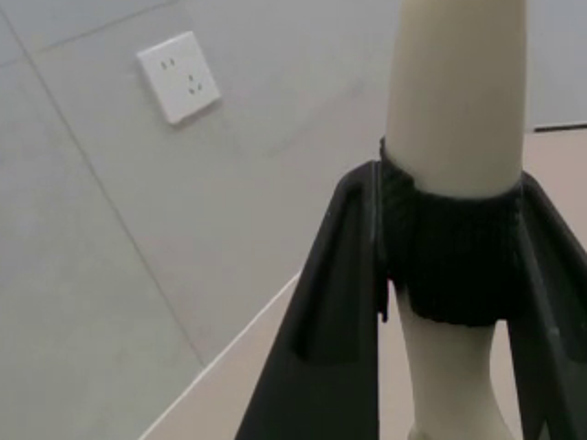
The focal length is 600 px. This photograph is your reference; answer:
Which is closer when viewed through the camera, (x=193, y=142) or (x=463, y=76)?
(x=463, y=76)

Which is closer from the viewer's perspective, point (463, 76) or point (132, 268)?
point (463, 76)

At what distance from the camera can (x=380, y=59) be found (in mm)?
1112

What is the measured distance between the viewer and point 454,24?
0.079 metres

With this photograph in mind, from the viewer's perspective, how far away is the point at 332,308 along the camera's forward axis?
3.40 inches

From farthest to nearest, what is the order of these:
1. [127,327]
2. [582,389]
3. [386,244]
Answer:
[127,327], [386,244], [582,389]

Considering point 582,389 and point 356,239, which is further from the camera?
point 356,239

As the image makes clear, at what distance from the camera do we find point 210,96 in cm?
83.2

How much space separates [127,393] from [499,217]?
700 millimetres

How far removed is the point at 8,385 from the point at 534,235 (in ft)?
2.105

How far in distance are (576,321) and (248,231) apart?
0.804 meters

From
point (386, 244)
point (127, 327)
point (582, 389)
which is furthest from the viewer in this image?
point (127, 327)

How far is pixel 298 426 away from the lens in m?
0.071

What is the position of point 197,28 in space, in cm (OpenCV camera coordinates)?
(-12.2, -25.1, 82.1)

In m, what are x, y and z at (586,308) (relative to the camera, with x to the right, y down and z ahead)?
(0.041, 0.012, 0.079)

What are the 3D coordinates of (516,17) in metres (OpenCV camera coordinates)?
(0.031, -0.028, 0.079)

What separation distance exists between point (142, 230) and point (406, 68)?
0.689 meters

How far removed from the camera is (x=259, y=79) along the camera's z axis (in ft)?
2.954

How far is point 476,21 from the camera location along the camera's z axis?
7.8 cm

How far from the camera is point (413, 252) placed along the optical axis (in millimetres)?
93

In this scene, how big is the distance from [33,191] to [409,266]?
62.9 cm

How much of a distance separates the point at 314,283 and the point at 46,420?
0.649m

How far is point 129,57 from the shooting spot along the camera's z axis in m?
0.746
